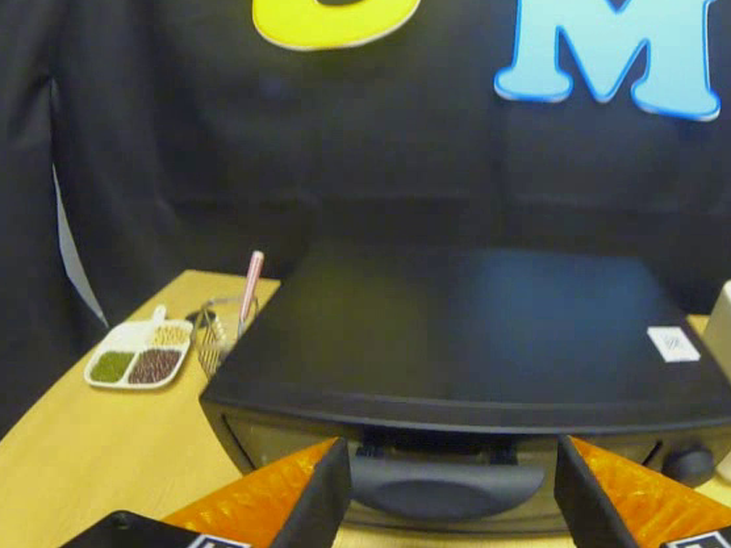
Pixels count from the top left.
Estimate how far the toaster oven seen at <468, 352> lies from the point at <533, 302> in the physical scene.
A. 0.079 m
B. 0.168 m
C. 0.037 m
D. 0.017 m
A.
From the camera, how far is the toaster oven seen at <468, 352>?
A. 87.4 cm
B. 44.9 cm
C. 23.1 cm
C.
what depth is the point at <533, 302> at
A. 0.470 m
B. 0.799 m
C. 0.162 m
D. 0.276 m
D.
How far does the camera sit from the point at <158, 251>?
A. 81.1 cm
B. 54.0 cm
A.
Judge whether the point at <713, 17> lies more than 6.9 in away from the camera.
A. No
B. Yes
B.
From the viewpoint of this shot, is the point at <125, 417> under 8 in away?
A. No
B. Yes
A.
